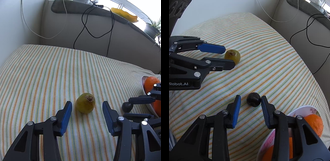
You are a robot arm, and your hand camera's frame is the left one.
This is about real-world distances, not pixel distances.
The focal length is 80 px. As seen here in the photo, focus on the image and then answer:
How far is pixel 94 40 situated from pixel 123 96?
358mm

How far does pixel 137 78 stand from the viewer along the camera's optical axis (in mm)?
244

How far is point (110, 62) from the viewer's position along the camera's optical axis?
25.7 cm

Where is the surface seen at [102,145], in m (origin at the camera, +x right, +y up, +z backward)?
(0.031, -0.099, -0.090)

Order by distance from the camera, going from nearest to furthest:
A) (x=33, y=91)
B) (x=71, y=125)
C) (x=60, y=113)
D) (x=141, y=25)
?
(x=60, y=113) < (x=71, y=125) < (x=33, y=91) < (x=141, y=25)

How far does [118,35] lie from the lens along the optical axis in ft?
1.251

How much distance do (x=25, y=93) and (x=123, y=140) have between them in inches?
6.15

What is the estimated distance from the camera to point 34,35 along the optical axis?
302 millimetres

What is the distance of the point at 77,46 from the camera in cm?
43.7

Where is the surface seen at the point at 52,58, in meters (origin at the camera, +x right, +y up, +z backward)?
(-0.076, 0.059, -0.201)

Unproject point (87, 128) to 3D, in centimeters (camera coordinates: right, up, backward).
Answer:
(1.0, -7.4, -10.8)

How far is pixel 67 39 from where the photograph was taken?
1.310 ft

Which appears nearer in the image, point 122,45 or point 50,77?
point 50,77

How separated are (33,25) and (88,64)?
31.5 centimetres

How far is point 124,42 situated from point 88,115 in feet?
1.597

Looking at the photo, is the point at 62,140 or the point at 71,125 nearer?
the point at 62,140

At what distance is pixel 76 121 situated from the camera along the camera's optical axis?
4.48 inches

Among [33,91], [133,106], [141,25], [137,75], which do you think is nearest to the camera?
[33,91]

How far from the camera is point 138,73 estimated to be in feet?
0.889

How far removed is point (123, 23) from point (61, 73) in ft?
1.428

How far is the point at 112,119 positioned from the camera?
0.072 metres

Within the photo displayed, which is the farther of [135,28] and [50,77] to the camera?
[135,28]
